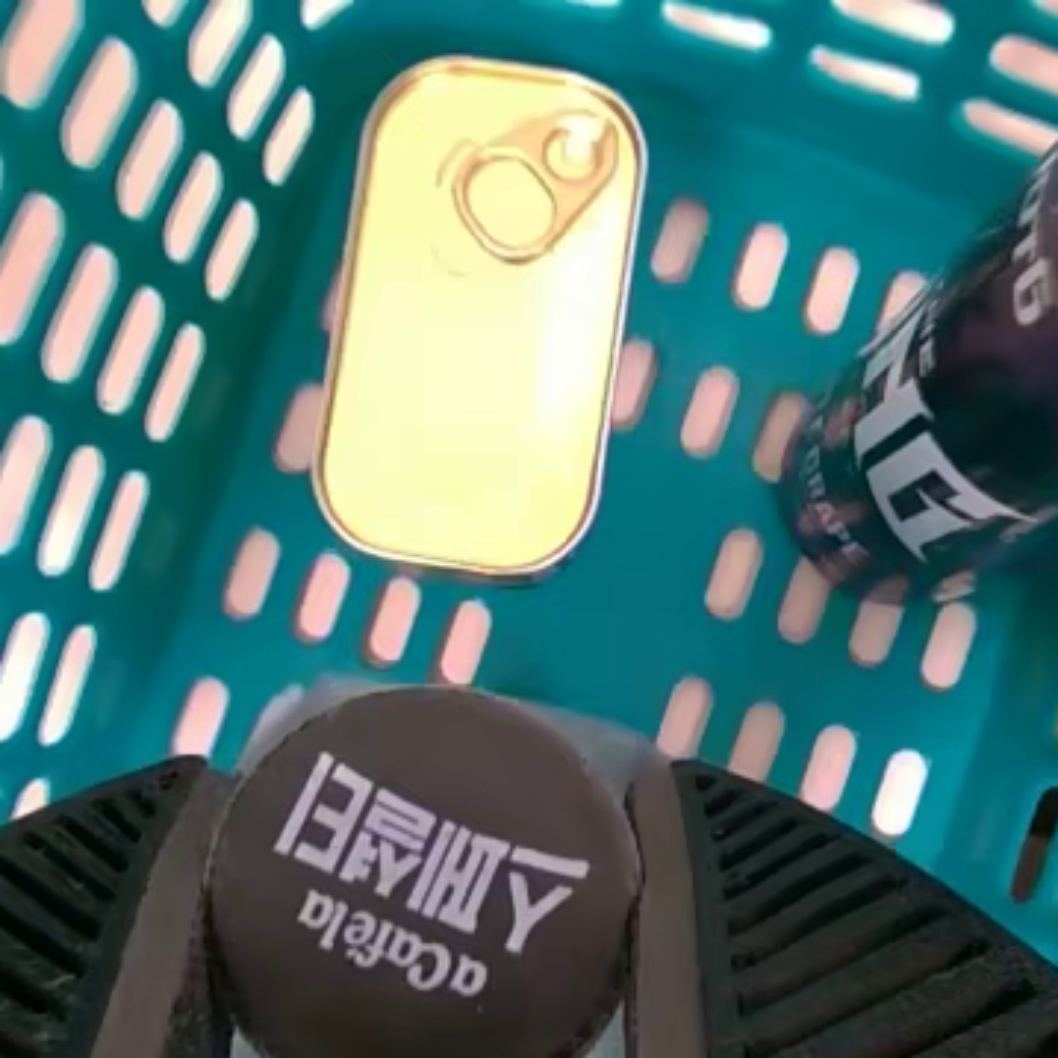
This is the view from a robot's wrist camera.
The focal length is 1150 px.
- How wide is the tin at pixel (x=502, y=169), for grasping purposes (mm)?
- 55 mm.
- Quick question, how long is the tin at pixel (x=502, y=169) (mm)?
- 102 mm.
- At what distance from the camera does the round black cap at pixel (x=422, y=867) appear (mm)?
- 102 mm.
